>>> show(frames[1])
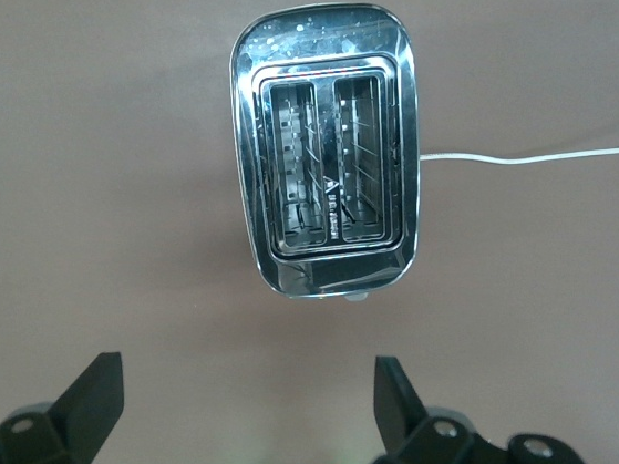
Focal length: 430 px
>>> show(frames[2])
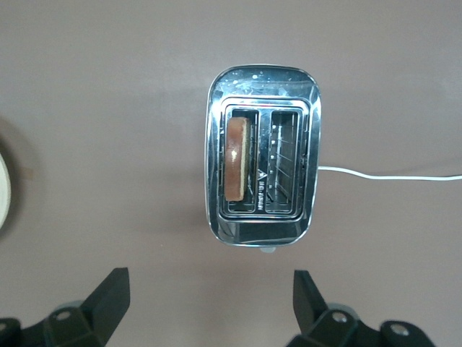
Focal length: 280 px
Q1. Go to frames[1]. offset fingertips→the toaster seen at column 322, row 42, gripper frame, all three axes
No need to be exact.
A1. Seen from the gripper's frame, the fingertips reach the toaster seen at column 322, row 42 by moving 46 mm right, 171 mm up and 195 mm forward.

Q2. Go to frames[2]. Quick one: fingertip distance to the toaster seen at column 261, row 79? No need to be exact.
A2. The straight-line distance between the gripper tips and the toaster seen at column 261, row 79 is 271 mm.

